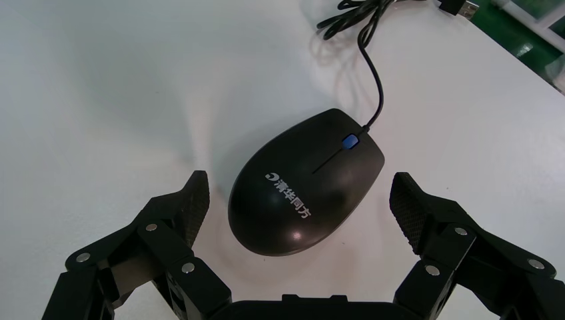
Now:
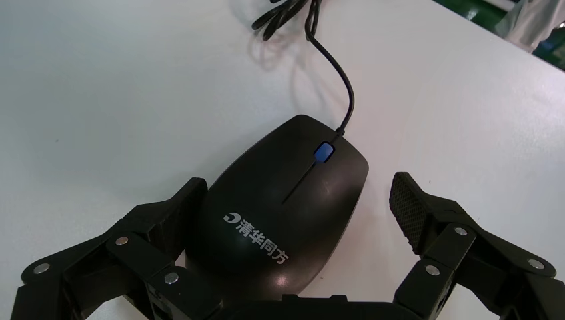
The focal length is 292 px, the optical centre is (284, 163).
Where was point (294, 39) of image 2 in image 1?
[349, 44]
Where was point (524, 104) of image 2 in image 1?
[538, 140]
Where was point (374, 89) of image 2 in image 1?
[405, 99]
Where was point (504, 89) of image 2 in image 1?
[523, 123]
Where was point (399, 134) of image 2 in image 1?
[418, 141]
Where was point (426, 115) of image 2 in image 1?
[446, 130]
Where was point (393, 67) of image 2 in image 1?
[426, 84]
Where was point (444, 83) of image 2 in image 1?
[469, 107]
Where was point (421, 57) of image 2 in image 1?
[454, 80]
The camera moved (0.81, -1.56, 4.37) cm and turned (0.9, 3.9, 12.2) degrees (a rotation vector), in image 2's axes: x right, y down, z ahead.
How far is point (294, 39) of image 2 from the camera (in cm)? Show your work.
In image 1: (349, 44)
Lens distortion: small
Without the rotation = (349, 44) rotated by (-0.9, -3.9, -12.2) degrees = (303, 42)
Parallax in x = 303 - 294 = 9 px, too small to triangulate
Depth by eye ~ 22.3 cm
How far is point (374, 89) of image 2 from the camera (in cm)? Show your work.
In image 1: (405, 99)
Lens distortion: small
Without the rotation = (405, 99) rotated by (-0.9, -3.9, -12.2) degrees = (367, 84)
Parallax in x = 367 - 374 = -7 px, too small to triangulate
Depth by eye ~ 21.9 cm
